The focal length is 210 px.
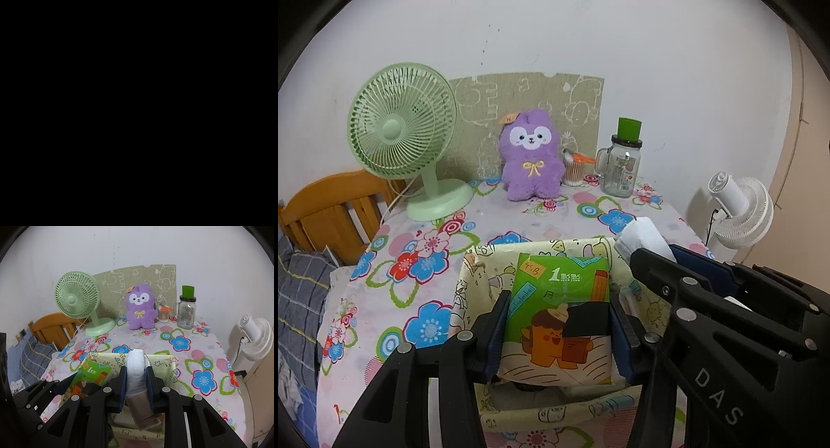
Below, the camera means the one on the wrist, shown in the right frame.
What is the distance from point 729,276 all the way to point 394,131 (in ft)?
1.375

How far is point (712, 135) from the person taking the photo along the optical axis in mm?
542

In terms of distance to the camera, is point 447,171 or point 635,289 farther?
point 447,171

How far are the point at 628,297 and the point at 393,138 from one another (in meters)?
0.418

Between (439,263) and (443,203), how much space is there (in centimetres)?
16.3

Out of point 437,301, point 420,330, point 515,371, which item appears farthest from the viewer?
point 437,301

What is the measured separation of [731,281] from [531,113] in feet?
1.667

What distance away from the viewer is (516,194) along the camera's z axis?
1.451 ft

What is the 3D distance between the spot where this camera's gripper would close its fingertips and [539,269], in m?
0.027

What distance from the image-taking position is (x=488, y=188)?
0.504 m

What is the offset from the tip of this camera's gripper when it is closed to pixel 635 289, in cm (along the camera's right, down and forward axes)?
(9.4, 2.2, 10.3)

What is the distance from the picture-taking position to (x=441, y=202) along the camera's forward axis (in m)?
0.407

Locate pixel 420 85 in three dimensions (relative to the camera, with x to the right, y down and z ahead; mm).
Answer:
(-207, -239, 206)

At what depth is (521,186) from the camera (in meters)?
0.433

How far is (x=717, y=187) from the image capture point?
53.0 cm

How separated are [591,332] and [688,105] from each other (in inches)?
28.59

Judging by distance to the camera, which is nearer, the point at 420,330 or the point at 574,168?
the point at 420,330

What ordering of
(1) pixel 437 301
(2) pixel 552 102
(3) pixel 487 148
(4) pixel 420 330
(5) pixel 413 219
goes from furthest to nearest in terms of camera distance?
(3) pixel 487 148 > (2) pixel 552 102 > (5) pixel 413 219 > (1) pixel 437 301 > (4) pixel 420 330

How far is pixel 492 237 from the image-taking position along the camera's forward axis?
0.358m

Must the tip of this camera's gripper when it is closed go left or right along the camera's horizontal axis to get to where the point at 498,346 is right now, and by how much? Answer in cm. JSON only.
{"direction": "left", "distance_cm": 2.4}

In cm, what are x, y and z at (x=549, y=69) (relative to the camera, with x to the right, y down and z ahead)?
(-1.7, -41.5, 38.8)

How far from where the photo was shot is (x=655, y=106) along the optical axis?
475 millimetres

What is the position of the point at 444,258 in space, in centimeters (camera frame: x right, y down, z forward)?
(-18.2, 3.0, 31.3)

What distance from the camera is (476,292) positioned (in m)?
0.184

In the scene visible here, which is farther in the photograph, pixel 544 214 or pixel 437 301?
pixel 544 214

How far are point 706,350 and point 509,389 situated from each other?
0.200m

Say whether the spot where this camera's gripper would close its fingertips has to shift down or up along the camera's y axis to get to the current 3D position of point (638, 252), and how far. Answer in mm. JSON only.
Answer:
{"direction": "up", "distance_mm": 29}
